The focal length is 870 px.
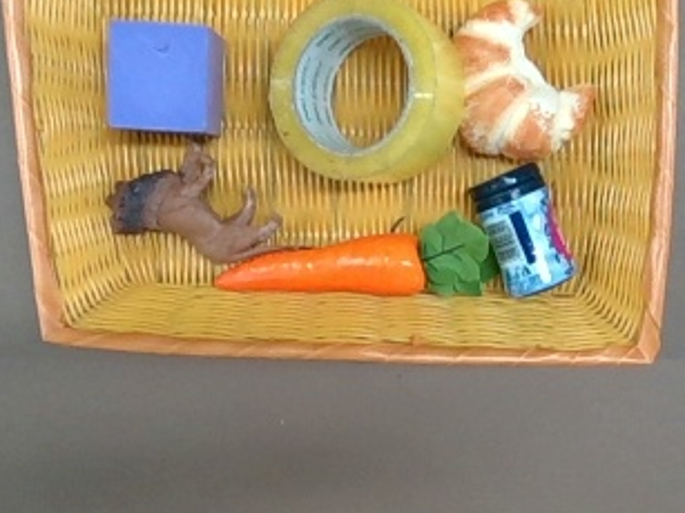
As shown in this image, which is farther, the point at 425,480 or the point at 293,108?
the point at 425,480

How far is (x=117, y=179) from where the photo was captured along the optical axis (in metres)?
0.611

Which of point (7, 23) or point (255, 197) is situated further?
point (255, 197)

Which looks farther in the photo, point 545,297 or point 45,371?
point 45,371

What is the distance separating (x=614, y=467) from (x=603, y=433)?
2.7 centimetres

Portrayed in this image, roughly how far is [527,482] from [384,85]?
29.6 centimetres

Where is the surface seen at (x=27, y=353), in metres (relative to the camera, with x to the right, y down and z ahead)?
(-0.223, 0.071, 0.630)

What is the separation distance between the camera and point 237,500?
2.048ft

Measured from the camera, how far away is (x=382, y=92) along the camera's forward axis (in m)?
0.596

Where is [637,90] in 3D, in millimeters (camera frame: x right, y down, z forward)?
(182, -102, 534)

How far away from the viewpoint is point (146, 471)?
62.9 centimetres

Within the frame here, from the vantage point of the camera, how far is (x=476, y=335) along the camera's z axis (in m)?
0.545

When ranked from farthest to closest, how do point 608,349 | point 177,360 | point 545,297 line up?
point 177,360 → point 545,297 → point 608,349

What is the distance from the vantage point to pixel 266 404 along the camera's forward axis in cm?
61.7

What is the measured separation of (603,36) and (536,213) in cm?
12.4

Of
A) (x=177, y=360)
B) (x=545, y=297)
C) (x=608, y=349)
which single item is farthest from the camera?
(x=177, y=360)

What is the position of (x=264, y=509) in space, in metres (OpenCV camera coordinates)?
(-0.057, 0.186, 0.623)

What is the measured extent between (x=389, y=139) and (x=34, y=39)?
0.221 metres

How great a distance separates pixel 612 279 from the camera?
0.553 m

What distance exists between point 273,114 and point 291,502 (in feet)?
0.900

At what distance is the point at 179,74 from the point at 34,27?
0.089 meters

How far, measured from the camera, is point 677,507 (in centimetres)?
59.6

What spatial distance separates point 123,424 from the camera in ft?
2.061
